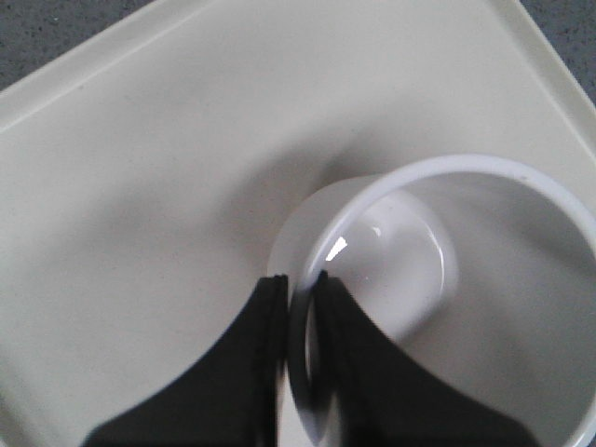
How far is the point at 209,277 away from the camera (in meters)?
0.208

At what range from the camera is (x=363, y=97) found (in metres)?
0.225

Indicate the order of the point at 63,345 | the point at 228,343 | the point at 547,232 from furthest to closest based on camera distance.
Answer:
1. the point at 63,345
2. the point at 547,232
3. the point at 228,343

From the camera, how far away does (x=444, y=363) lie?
0.178m

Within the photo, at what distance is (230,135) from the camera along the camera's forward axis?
0.706ft

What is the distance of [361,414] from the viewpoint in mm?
64

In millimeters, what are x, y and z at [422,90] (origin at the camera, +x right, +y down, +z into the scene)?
(62, -56, 229)

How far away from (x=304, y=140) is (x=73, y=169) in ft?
0.345

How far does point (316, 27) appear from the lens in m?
0.225

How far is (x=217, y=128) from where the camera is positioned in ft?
0.704

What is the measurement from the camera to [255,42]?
0.723 feet

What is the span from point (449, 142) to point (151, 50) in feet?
0.491

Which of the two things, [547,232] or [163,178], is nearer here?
[547,232]

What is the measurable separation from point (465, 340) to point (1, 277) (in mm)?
193

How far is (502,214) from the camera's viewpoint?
152mm

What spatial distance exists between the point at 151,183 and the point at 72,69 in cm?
6.0

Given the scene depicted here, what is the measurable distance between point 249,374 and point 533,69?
0.753 feet

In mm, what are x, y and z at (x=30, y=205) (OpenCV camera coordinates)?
(-117, 1, 201)

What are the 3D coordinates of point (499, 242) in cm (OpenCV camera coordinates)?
(7.2, 1.4, 16.5)

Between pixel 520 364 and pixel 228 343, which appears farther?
pixel 520 364

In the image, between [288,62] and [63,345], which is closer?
[63,345]

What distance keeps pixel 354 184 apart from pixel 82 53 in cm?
14.5

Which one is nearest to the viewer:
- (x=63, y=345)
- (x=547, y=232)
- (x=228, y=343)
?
(x=228, y=343)
